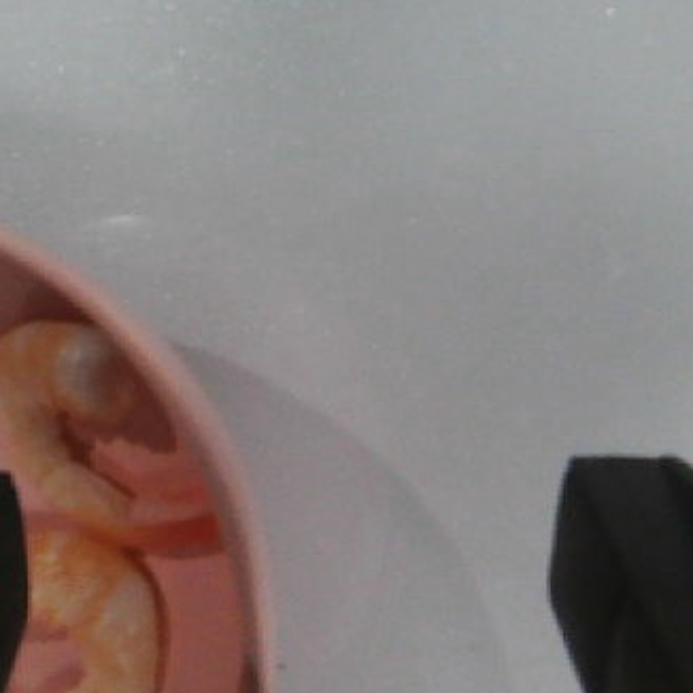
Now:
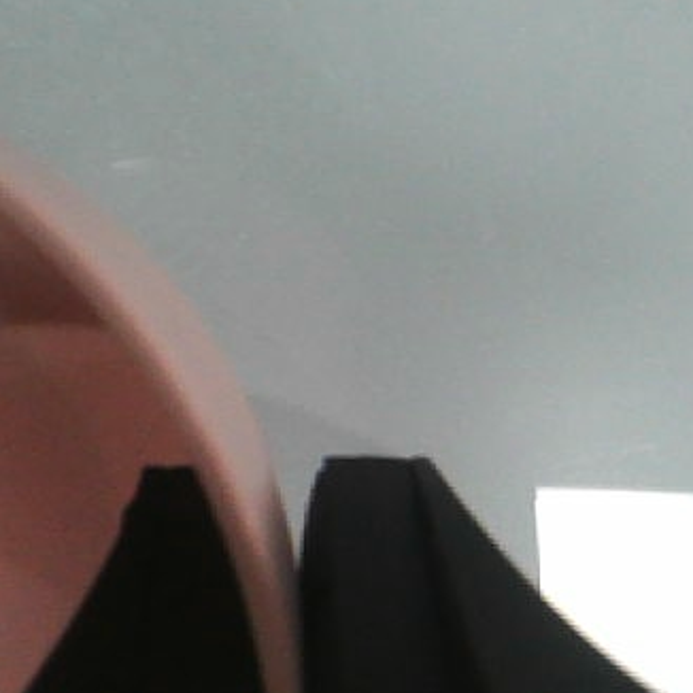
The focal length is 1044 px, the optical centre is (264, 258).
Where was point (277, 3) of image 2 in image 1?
[192, 146]
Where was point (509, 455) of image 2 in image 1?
[478, 597]
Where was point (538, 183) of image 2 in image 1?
[476, 304]
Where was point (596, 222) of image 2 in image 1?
[541, 339]
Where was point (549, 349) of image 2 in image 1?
[508, 479]
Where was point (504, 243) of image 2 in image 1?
[448, 369]
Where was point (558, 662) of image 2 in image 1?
on the gripper
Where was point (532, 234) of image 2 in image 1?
[476, 358]
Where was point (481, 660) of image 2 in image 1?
on the gripper
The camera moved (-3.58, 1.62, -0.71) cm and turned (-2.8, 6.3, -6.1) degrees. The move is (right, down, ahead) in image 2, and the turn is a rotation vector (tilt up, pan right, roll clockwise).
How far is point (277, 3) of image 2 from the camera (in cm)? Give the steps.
Match in image 1: (192, 146)
Lens distortion: small
With the camera's turn undone = (192, 146) rotated by (2.8, -6.3, 6.1) degrees = (90, 79)
Shift in x = 90 − 277 = -187 px
Pixels from centre = 90 − 264 = -174 px
Depth = (focal length × move right − pixels from centre × move ahead) ÷ shift = (1044 × (-3.58) − (-174) × (-0.71)) ÷ (-187) = (-3737.52 − 123.54) ÷ (-187) = -3861.06 ÷ (-187) = 20.6 cm
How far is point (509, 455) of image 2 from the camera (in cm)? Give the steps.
Match in image 1: (478, 597)
Lens distortion: small
With the camera's turn undone = (478, 597) rotated by (2.8, -6.3, 6.1) degrees = (325, 551)
Shift in x = 325 − 509 = -184 px
Pixels from centre = 325 − 264 = 61 px
Depth = (focal length × move right − pixels from centre × move ahead) ÷ shift = (1044 × (-3.58) − 61 × (-0.71)) ÷ (-184) = (-3737.52 − (-43.31)) ÷ (-184) = -3694.21 ÷ (-184) = 20.1 cm
